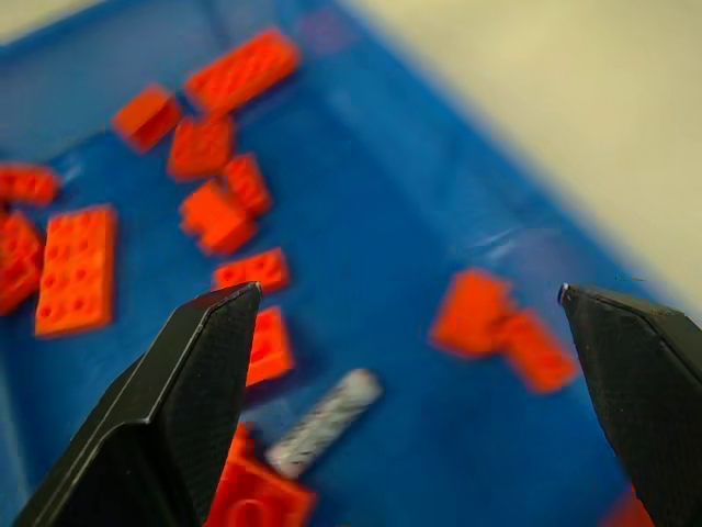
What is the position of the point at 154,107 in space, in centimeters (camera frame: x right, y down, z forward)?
(-10.6, -8.6, 23.7)

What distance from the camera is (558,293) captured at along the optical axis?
0.16m

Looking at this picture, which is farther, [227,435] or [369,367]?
[369,367]

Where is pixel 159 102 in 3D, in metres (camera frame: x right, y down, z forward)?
(-0.103, -0.089, 0.238)

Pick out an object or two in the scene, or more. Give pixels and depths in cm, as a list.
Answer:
- battery [324, 419]: 15.7 cm

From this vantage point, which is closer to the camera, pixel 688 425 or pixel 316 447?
pixel 688 425

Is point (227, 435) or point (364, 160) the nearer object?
point (227, 435)

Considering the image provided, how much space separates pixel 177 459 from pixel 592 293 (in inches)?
3.23

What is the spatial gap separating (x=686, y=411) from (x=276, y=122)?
21.5 cm

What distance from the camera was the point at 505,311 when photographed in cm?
16.2

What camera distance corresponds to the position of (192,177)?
0.738 feet

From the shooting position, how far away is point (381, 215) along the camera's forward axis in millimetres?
198

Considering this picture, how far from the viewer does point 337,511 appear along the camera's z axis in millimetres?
146

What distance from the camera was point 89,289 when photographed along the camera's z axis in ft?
0.65

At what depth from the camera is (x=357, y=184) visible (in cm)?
20.7

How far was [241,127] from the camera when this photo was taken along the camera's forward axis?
235 mm

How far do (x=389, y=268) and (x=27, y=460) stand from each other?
162 mm

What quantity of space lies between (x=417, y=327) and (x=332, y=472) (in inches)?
2.43
